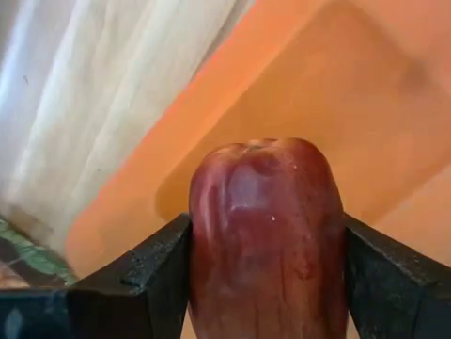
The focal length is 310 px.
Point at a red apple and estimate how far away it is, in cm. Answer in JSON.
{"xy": [267, 282], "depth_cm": 8.0}
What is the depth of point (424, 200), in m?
0.175
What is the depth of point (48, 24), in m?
0.184
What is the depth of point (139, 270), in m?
0.065
